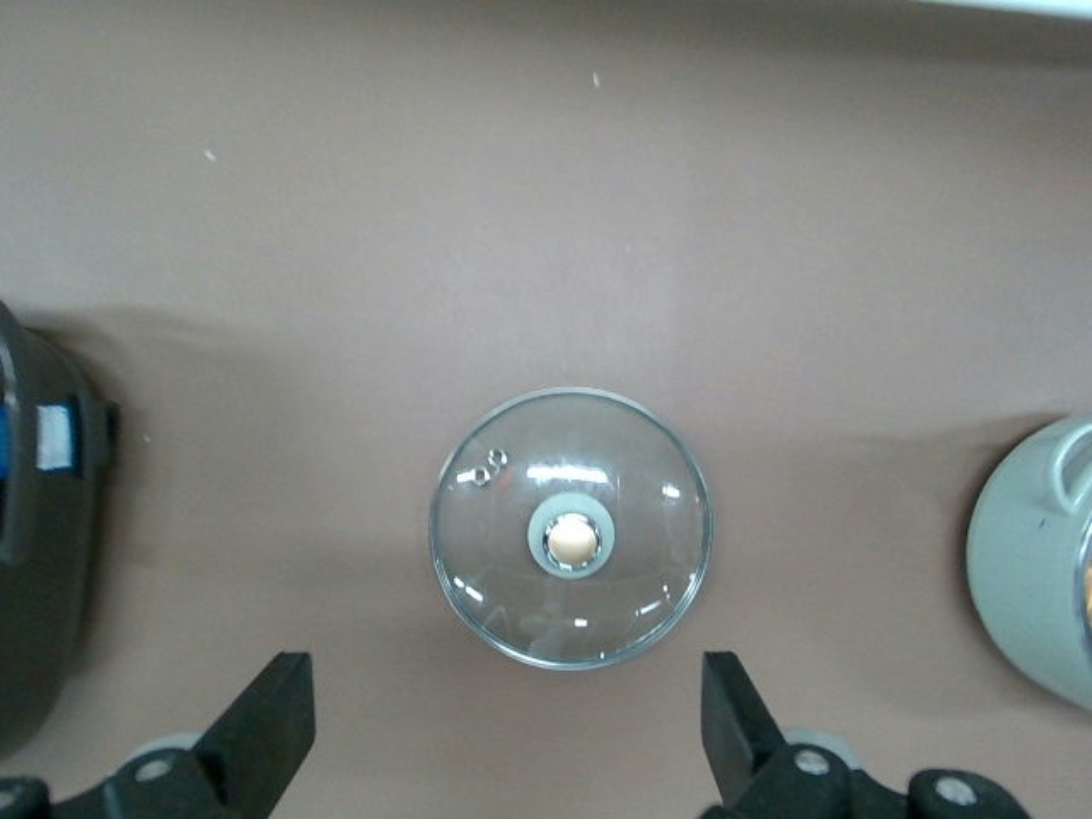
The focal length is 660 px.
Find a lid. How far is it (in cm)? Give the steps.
Position in the image: (570, 531)
Endpoints: (472, 627), (670, 430)
Span in the image = sqrt((670 - 472)**2 + (627 - 430)**2) = 279 px
True span ~ 24.0 cm
Depth = focal length * true span / span in the image = 660 * 24.0 / 279 = 56.8 cm
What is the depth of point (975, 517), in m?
0.556
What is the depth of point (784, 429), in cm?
57.3
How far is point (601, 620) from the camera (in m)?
0.573
